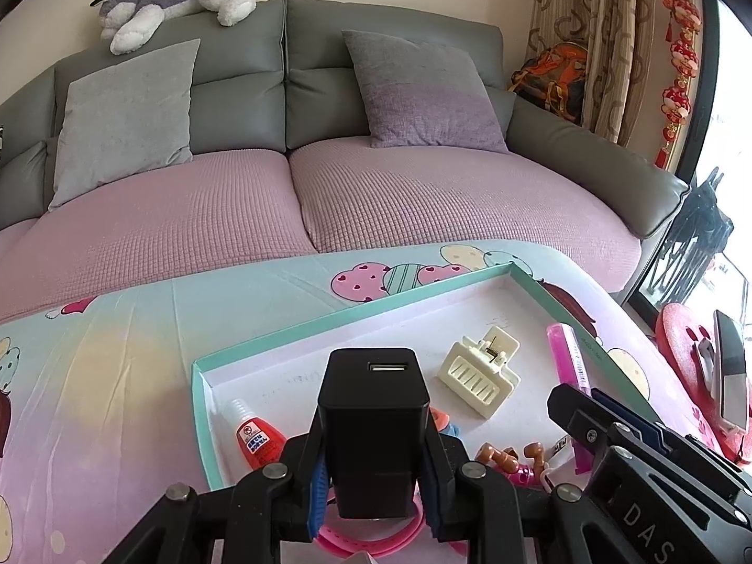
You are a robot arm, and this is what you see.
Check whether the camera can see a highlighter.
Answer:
Yes
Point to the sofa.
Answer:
x=318, y=177
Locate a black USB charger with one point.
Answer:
x=373, y=418
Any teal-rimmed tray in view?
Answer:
Yes
